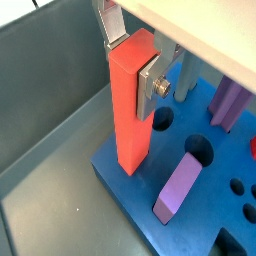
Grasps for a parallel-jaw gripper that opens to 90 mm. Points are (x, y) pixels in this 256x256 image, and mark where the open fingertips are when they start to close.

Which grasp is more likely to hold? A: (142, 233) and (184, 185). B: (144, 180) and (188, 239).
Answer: B

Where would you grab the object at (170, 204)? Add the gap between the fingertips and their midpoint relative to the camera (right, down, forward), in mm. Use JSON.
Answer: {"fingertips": [[160, 176], [190, 209]], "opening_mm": 43, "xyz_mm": [60, 58, 189]}

